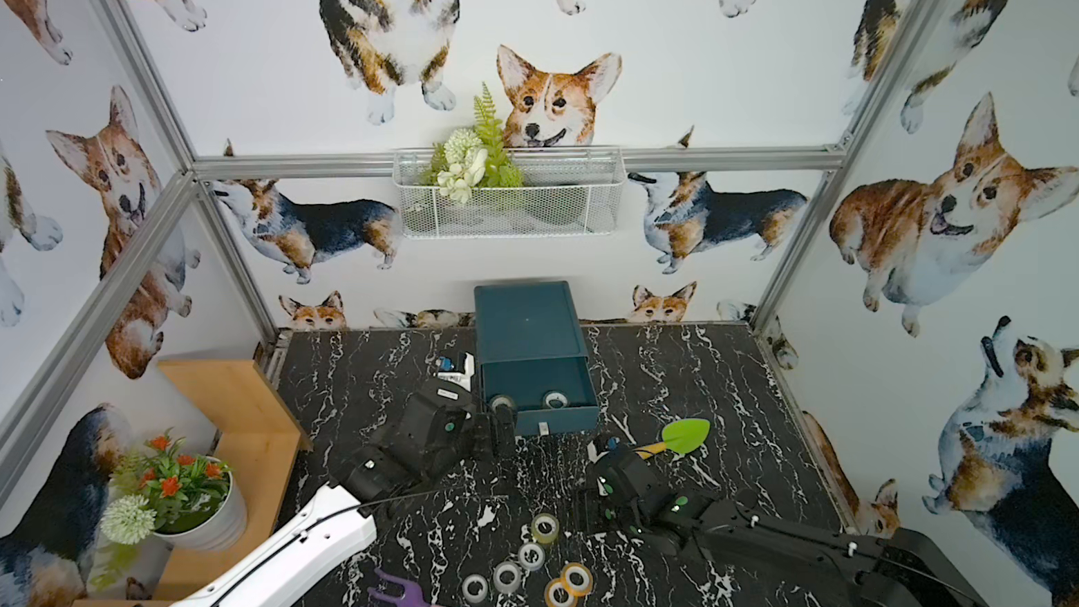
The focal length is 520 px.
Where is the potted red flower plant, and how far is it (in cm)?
(198, 505), 78.1 cm
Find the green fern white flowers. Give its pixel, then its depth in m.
(466, 160), 0.809 m
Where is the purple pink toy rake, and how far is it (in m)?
(408, 606), 0.838 m
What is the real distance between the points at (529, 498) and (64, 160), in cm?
85.5
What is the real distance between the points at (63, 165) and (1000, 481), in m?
1.312
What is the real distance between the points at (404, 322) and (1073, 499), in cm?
115.1
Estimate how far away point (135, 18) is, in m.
0.775
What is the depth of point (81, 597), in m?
0.686
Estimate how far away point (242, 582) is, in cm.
43.8
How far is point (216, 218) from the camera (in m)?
1.002
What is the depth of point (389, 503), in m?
0.512
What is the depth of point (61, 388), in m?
0.621
